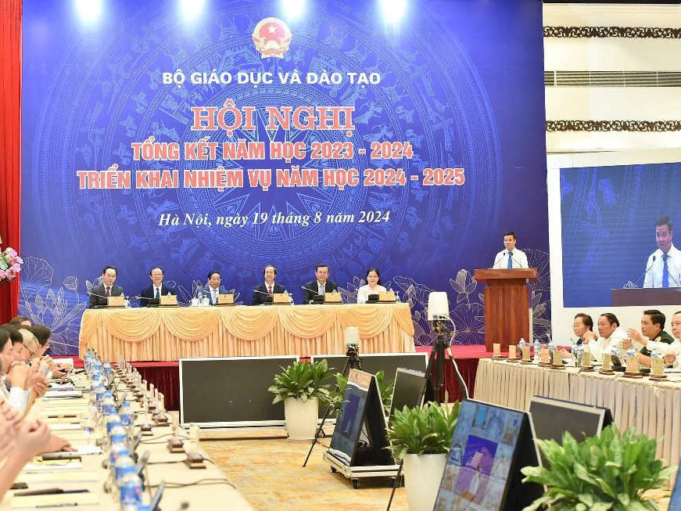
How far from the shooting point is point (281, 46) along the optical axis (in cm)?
1272

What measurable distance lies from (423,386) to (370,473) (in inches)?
30.6

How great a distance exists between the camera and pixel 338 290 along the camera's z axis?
12463 millimetres

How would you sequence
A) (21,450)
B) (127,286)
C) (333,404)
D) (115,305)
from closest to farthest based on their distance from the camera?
1. (21,450)
2. (333,404)
3. (115,305)
4. (127,286)

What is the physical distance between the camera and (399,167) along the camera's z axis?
12.8 meters

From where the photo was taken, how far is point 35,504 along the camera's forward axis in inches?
109

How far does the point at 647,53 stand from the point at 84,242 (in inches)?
341

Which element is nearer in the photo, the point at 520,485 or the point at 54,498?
the point at 54,498

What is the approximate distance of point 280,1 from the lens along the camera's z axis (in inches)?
502

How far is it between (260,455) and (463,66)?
7243 mm

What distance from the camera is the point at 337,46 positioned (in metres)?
12.8

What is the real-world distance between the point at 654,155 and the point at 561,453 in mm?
11105

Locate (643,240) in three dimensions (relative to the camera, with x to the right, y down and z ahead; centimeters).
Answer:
(423, -21, 1319)

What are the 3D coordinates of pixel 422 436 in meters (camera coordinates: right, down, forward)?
(0.44, 0.96, 5.01)

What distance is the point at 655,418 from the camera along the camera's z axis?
19.2 ft

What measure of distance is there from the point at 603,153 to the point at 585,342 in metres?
5.62

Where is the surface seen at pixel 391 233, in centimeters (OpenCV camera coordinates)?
(69, -30, 1276)

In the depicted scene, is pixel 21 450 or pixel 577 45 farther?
pixel 577 45

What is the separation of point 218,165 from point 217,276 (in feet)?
5.79

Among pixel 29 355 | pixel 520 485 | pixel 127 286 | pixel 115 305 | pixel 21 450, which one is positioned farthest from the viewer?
pixel 127 286

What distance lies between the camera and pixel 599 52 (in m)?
14.0

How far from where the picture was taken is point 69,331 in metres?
11.9

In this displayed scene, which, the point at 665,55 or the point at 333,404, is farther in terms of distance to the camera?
the point at 665,55
